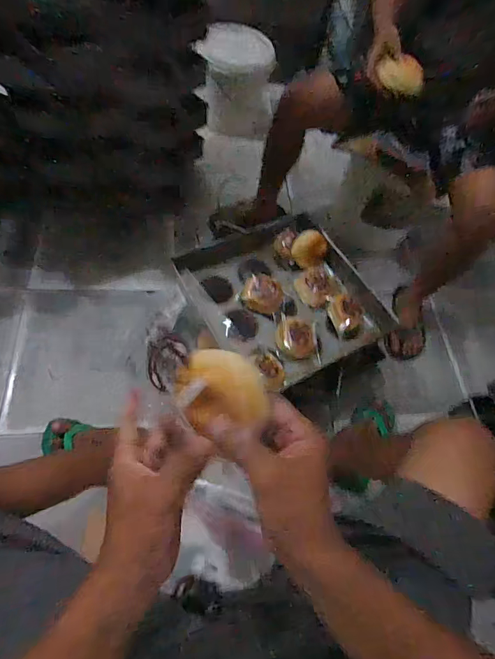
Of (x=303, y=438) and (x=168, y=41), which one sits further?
(x=168, y=41)

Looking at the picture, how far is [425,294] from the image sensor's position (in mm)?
1191

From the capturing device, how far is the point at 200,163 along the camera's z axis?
1.36m

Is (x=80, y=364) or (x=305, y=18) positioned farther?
(x=305, y=18)

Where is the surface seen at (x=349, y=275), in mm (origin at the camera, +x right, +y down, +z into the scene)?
(271, -145, 1049)

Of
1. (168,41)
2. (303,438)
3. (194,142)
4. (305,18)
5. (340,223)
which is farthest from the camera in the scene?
(305,18)

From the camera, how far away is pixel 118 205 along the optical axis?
1.21 metres

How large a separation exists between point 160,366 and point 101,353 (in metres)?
0.68

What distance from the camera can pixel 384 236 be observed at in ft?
4.34

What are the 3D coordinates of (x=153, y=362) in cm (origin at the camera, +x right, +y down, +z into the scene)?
(-9.0, 3.2, 37.6)

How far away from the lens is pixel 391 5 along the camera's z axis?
0.88 metres

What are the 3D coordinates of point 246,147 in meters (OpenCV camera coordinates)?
(-0.004, -0.713, 1.542)

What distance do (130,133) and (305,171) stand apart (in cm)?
64.1

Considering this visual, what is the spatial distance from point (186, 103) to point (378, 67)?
61.4cm

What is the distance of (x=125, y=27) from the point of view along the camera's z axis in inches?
41.48

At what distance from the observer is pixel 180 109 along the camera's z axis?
1.22 metres

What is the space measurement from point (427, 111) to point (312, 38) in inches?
36.30

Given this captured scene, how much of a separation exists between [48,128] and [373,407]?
1167 millimetres

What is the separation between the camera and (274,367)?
870 mm

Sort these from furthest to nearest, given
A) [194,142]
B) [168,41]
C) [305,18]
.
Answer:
[305,18] → [194,142] → [168,41]

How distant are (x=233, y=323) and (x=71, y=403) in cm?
43.5

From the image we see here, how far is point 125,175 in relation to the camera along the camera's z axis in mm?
1200
